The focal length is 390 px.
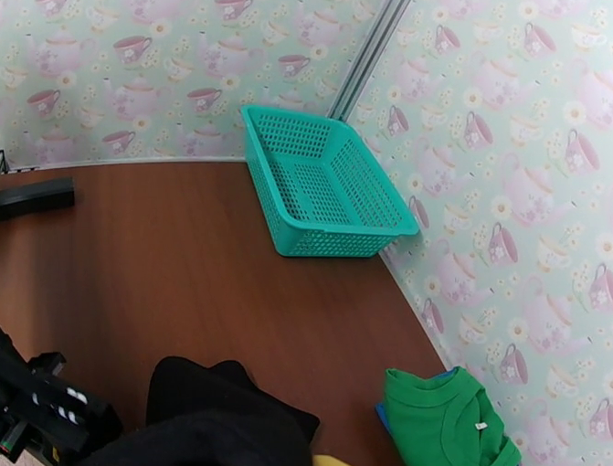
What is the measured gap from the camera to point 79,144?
2.026 ft

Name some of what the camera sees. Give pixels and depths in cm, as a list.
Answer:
- bright blue cloth garment (383, 419): 46.8 cm

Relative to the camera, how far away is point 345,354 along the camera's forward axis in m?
0.530

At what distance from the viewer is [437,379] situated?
1.564 ft

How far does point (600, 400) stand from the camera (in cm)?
38.0

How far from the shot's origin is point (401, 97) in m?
0.716

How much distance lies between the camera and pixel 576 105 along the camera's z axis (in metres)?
0.421

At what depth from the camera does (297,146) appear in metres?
0.823

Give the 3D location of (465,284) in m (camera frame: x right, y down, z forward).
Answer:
(0.268, 0.083, 0.608)

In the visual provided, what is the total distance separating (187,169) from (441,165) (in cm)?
45.6

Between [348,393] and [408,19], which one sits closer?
[348,393]

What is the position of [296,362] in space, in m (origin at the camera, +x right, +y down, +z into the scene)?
(-0.014, 0.170, 0.491)

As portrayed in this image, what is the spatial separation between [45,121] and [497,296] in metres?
0.833

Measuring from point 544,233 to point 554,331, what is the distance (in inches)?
5.75

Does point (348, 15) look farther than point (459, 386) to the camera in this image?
Yes

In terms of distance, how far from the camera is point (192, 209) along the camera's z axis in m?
0.613

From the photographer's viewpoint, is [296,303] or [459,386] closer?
[459,386]

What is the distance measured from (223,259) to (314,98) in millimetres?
439
